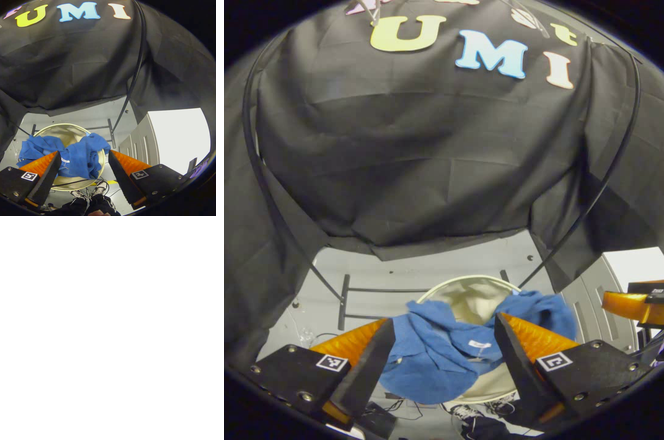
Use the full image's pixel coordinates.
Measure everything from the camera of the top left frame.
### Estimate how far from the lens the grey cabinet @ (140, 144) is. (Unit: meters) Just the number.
0.449

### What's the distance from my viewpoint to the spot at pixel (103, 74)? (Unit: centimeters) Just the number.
82.4

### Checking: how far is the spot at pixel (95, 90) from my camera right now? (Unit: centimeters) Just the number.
92.3

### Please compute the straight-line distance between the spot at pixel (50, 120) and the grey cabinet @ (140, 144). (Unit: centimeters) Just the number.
87.3

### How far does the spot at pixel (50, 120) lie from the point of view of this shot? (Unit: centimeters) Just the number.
86.0

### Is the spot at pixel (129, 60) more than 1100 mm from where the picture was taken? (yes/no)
no

